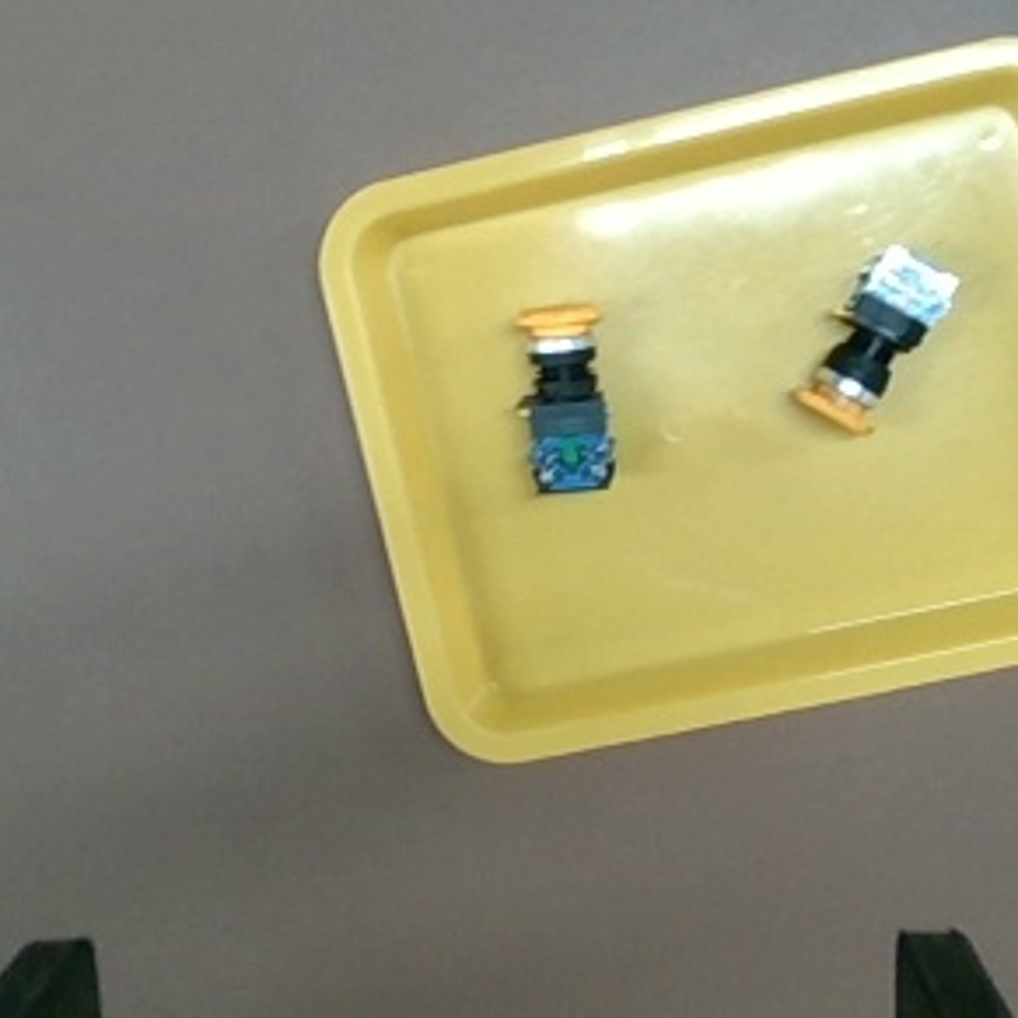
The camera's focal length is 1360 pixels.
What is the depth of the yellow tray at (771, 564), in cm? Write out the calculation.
Actual span ≈ 26.1 cm
Edges: (691, 113), (817, 701)
Span in the image = √((817 − 691)² + (701 − 113)²) = 601 px
Depth = focal length × actual span / span in the image = 1360 × 26.1 / 601 = 59.1 cm
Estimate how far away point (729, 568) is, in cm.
61.9
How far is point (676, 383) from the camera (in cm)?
60.9
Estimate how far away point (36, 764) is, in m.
0.656
